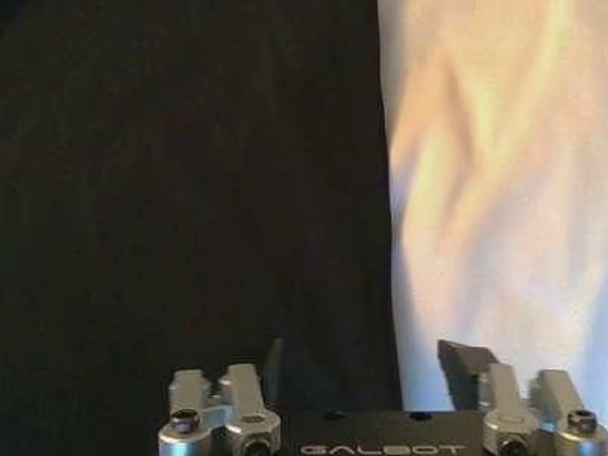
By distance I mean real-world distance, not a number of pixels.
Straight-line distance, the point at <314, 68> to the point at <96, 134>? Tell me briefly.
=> Estimated: 13.8 centimetres.
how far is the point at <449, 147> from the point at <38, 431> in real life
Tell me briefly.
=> About 25.5 centimetres apart.
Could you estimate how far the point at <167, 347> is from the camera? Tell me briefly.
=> Approximately 30.2 centimetres.
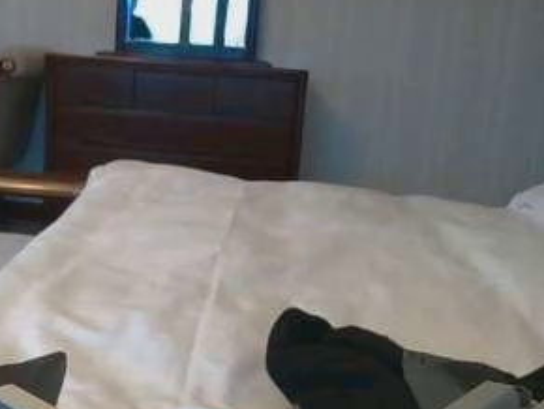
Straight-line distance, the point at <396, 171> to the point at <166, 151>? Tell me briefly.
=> Estimated: 122.7 centimetres.
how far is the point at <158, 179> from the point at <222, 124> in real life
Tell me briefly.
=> About 167.0 centimetres apart.
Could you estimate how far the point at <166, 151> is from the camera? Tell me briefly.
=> Approximately 328.6 centimetres.
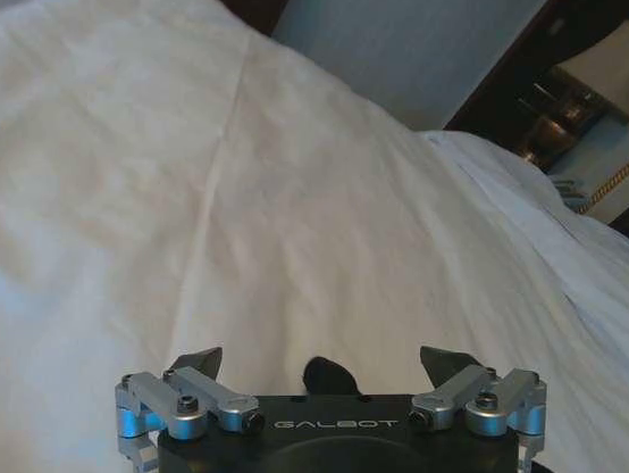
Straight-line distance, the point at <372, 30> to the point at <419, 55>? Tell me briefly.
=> Estimated: 39.1 centimetres.
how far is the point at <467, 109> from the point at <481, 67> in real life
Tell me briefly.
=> About 31.3 centimetres apart.
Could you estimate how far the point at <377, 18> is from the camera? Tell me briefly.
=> Approximately 308.5 centimetres.
